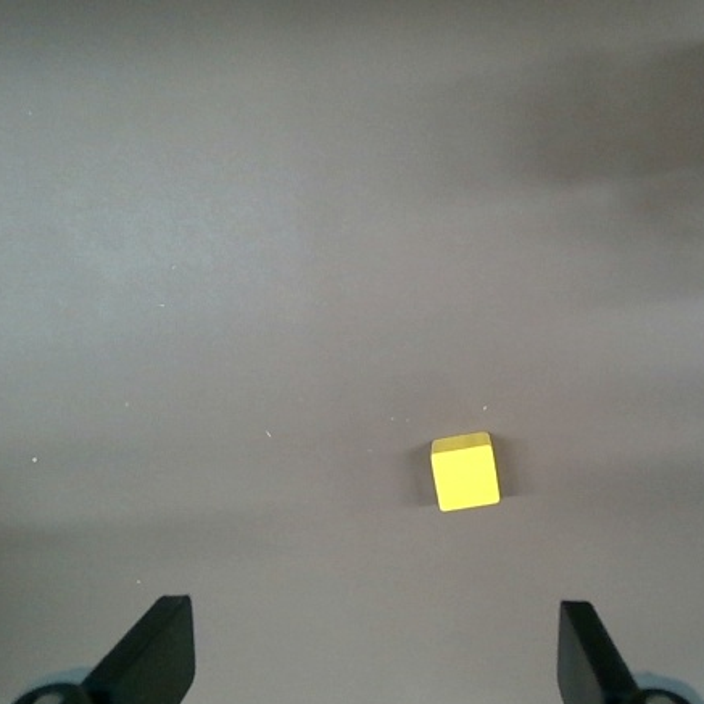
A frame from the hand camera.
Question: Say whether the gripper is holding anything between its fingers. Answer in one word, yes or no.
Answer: No

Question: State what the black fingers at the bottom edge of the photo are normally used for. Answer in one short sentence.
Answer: They are used to grasp and hold objects.

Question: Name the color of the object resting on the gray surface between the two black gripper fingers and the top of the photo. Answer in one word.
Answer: Yellow

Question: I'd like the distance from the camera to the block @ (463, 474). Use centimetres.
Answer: 49.4 centimeters

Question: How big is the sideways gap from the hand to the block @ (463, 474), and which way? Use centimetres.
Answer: 4.6 centimeters to the right

